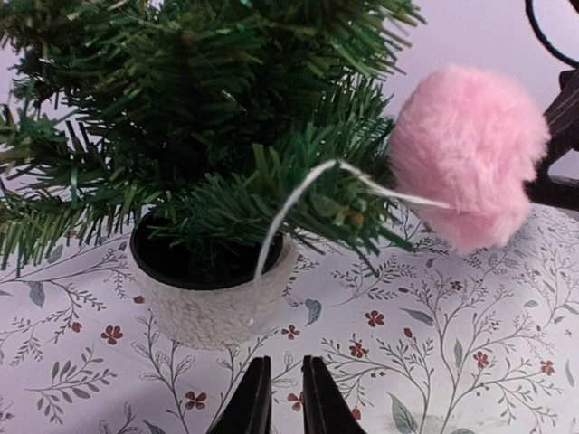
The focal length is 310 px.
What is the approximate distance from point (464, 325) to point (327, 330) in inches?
4.79

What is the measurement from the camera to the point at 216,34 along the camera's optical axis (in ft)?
0.23

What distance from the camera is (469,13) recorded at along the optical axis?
522 mm

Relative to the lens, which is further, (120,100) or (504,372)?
(504,372)

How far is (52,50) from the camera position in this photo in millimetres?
70

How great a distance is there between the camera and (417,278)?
10.67 inches

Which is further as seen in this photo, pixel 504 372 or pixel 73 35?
pixel 504 372

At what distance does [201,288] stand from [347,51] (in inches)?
4.95

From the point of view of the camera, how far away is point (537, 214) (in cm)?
43.7

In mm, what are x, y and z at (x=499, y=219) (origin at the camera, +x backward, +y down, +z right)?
(-73, 2, 60)

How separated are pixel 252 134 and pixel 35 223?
10.6 centimetres

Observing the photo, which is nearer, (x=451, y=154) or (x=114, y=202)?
(x=451, y=154)

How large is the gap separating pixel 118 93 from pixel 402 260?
282mm

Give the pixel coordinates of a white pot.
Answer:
(213, 298)

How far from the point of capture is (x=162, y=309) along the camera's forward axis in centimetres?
16.4

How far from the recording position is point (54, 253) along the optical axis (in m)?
0.24

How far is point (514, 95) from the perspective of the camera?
6.9 cm

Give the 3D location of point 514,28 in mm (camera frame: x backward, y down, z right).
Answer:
(-461, -402, 496)
